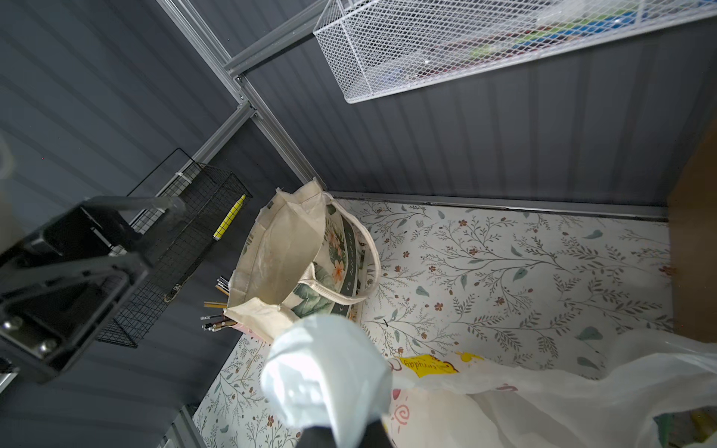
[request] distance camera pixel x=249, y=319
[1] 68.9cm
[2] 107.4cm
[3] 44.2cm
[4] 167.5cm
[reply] [3] 44.2cm
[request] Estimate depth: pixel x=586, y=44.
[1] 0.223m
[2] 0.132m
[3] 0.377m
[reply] [1] 0.223m
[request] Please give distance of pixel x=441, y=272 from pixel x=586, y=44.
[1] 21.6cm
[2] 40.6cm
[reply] [2] 40.6cm
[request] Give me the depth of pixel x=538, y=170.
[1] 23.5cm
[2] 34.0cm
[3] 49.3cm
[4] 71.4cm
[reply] [3] 49.3cm
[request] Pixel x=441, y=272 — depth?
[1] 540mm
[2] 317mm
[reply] [1] 540mm
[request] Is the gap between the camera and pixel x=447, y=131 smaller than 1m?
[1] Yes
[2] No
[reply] [1] Yes
